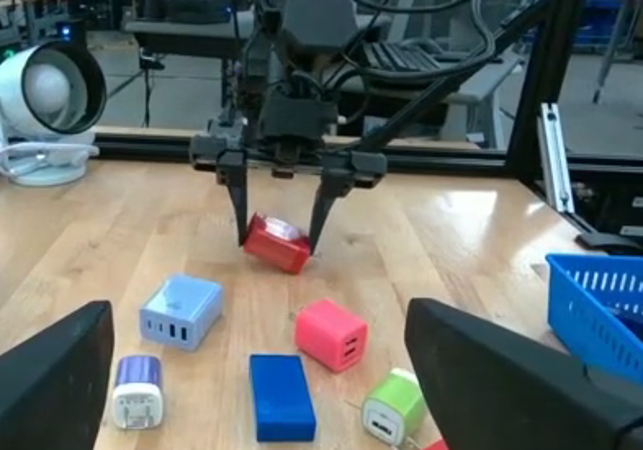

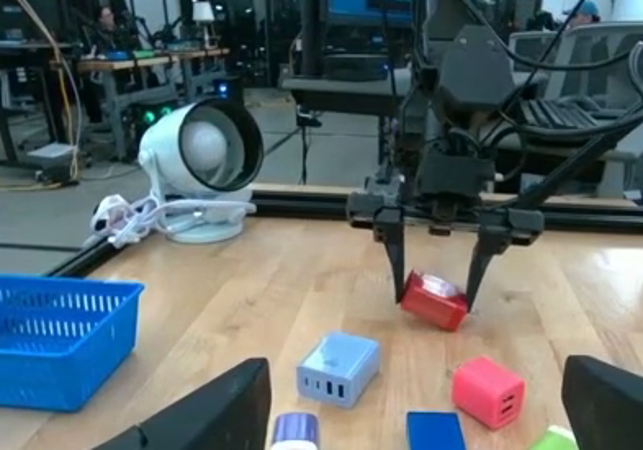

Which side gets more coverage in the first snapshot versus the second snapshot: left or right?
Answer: right
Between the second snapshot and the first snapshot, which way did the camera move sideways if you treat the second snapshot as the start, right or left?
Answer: right
